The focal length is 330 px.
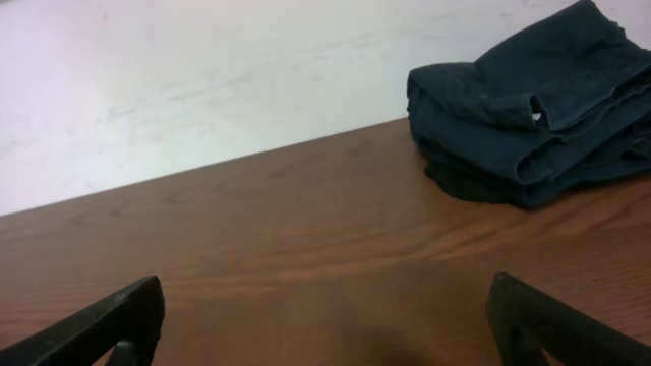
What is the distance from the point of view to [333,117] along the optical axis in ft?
1.966

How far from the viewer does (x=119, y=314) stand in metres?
0.078

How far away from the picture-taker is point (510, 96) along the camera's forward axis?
1.007 ft

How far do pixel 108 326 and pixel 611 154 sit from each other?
1.295ft

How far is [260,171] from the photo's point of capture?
56.9 centimetres

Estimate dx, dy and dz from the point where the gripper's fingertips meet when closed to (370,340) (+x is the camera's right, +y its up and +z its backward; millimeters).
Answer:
(38, -90, -164)

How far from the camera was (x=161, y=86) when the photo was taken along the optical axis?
580 mm

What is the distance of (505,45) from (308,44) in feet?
0.959

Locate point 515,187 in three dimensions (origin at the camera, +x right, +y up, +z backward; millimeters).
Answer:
(184, -6, -313)

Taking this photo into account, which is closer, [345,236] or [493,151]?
[493,151]

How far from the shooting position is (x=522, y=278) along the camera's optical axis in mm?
268

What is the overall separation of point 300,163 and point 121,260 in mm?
296

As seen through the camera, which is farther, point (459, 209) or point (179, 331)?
point (459, 209)

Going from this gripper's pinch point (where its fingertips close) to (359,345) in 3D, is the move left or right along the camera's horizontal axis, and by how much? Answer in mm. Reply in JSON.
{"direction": "right", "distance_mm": 29}

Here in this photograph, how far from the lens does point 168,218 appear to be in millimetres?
514

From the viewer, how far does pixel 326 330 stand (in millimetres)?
277

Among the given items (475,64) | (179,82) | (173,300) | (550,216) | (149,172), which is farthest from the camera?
(149,172)

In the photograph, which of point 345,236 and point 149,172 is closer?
point 345,236

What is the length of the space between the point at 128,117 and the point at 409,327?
23.71 inches

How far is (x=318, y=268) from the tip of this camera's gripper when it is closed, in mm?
252

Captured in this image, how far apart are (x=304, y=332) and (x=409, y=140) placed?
344 millimetres

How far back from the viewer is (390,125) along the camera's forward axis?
1.928 feet

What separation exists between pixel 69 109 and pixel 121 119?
0.096m

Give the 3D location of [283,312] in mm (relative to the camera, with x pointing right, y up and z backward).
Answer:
(-36, -121, -304)

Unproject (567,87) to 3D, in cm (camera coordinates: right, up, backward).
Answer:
(24.5, 9.4, -32.7)

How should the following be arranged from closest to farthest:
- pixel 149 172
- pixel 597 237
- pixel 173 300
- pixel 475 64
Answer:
pixel 597 237 < pixel 173 300 < pixel 475 64 < pixel 149 172

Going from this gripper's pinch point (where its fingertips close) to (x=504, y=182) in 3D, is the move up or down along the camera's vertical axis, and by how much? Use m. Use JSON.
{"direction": "up", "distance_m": 0.034}
